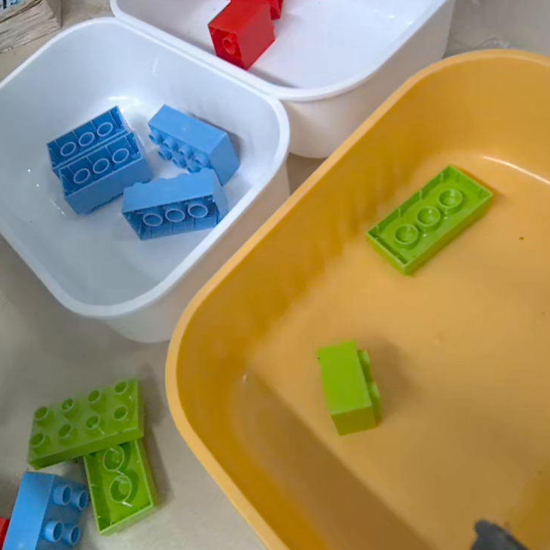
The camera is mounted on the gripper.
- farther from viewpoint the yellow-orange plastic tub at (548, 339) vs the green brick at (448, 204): The green brick
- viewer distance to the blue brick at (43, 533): 248 millimeters
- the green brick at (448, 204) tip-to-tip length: 66 millimeters
